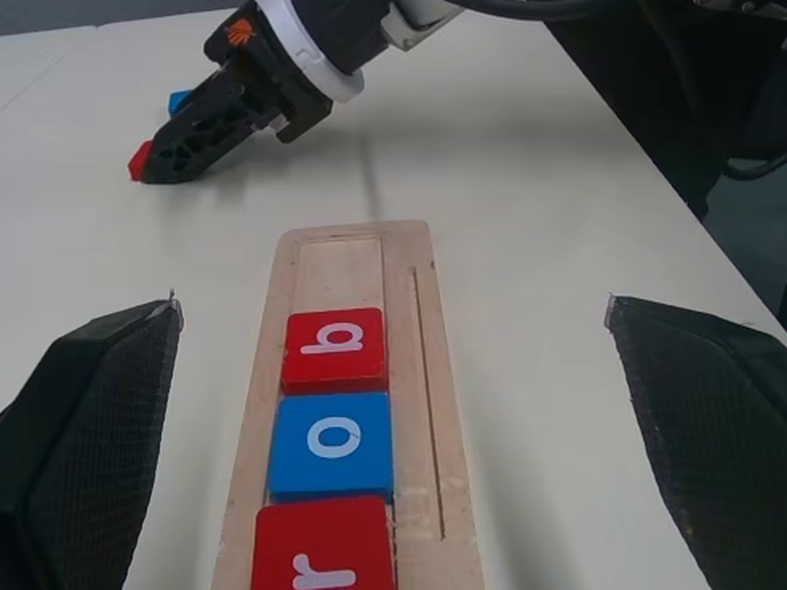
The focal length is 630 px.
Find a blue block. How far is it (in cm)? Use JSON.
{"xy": [333, 437], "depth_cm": 16.0}
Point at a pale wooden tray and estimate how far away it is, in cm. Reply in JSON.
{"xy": [375, 264], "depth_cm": 22.8}
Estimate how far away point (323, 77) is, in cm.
26.9
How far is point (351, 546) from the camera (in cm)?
13.5
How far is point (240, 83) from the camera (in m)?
0.281
